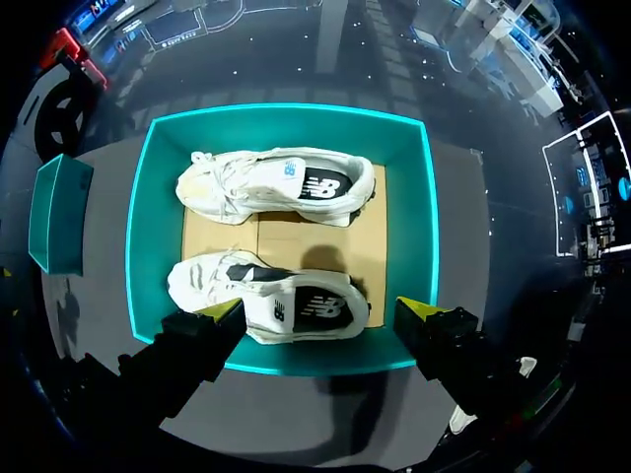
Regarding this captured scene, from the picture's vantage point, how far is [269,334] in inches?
8.32

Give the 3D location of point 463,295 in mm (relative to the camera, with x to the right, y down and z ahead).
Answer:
(301, 142, 346)

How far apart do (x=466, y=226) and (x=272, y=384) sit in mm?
497

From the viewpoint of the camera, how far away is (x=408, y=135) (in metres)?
0.244

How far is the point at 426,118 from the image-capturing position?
1.268 feet

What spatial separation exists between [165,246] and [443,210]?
0.498 m

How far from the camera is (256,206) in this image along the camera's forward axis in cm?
27.1

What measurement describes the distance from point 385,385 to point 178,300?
0.400 m

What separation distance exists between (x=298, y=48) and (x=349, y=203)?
457 mm

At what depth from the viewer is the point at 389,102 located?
38.2 centimetres

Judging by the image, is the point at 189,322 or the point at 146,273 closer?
the point at 189,322

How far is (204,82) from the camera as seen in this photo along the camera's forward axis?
0.356 metres

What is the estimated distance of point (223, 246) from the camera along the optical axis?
1.027 ft

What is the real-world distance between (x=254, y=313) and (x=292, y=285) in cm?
5.4

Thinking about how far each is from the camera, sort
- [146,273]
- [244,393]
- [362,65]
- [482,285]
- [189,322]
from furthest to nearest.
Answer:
[362,65]
[482,285]
[244,393]
[146,273]
[189,322]

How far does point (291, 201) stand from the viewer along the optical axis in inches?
9.92

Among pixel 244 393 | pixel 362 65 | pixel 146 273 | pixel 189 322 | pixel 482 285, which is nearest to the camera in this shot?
pixel 189 322

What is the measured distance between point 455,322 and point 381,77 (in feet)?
1.714

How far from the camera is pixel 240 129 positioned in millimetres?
246

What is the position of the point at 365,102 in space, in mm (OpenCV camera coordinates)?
(95, -261, 376)

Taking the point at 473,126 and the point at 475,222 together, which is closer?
the point at 475,222

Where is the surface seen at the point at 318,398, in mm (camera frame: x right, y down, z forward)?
(-2, 326, 299)

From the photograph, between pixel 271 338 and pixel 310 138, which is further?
pixel 310 138
